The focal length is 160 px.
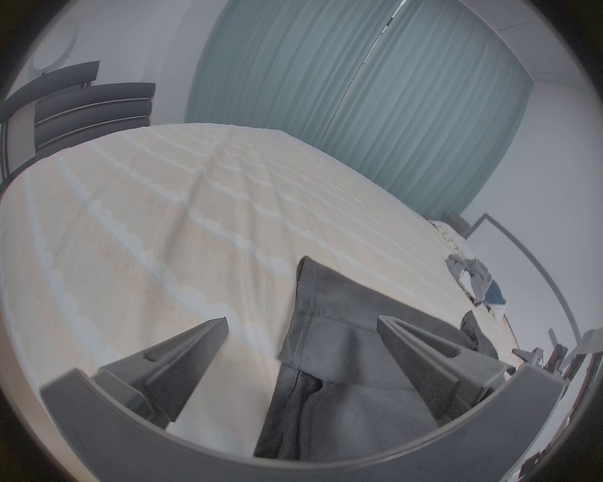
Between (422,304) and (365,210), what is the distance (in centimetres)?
29.9

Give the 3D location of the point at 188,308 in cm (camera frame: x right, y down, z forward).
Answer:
(-8.3, 5.0, 10.0)

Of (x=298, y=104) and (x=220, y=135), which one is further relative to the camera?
(x=298, y=104)

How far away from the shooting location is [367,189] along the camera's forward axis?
2.501ft

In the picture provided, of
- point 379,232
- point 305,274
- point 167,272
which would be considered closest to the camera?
point 167,272

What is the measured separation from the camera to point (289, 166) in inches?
17.58

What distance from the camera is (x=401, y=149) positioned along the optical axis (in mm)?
1221

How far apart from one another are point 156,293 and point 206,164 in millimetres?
243

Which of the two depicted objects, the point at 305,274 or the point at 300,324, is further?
the point at 305,274

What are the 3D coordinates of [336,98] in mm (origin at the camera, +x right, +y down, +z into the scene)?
(308, -1246, 1111)

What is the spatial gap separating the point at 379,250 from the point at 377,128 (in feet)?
4.70

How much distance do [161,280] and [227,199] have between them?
0.14m

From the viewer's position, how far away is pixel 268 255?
0.18 metres

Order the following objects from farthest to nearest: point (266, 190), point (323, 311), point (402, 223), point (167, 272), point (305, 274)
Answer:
point (402, 223) > point (266, 190) > point (305, 274) > point (323, 311) > point (167, 272)

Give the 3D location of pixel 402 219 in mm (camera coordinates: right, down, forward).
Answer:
(438, -93, 632)

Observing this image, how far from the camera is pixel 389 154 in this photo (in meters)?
1.27

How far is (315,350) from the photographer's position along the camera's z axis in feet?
0.38

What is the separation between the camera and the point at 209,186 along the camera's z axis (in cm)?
21.4

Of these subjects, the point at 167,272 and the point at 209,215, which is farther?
the point at 209,215

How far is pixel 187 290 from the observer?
109 millimetres

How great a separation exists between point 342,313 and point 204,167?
11.79 inches

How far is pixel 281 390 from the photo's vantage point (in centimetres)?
8.7

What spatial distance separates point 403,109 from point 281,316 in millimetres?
1758
